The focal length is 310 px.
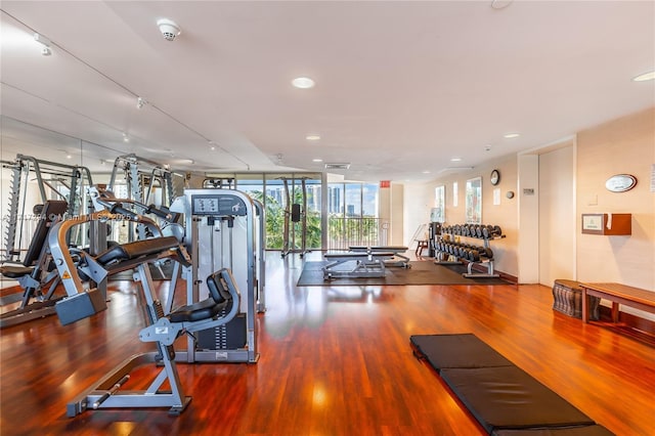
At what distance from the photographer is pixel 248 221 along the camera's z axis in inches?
108

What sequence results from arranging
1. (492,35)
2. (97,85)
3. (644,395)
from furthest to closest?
1. (97,85)
2. (644,395)
3. (492,35)

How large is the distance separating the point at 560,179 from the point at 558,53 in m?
3.73

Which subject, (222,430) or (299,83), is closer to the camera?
(222,430)

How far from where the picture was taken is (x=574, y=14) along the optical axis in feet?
5.63

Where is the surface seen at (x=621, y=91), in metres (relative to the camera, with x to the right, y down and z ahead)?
(2.69, -1.16, 2.83)

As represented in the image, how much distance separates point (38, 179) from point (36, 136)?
81 centimetres

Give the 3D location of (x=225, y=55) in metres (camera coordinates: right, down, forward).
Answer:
(-0.72, -1.14, 2.19)

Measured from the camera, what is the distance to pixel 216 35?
193cm

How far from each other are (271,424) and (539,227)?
18.2 feet

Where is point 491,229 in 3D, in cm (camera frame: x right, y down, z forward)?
(321, 23, 606)

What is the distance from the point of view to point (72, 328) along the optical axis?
12.1 feet

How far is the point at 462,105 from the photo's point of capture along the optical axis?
3184 mm

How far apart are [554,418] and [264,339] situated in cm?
247

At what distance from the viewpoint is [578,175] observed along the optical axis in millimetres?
4203

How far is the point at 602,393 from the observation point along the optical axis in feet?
7.50

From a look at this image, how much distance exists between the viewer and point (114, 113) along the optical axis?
4234 millimetres

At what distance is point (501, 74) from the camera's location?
246 cm

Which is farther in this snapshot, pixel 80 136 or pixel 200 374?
pixel 80 136

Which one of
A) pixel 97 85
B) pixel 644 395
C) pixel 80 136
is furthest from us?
pixel 80 136

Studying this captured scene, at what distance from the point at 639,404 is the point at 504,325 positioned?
146 cm

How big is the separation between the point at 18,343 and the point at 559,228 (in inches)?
292

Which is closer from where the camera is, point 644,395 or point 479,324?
point 644,395
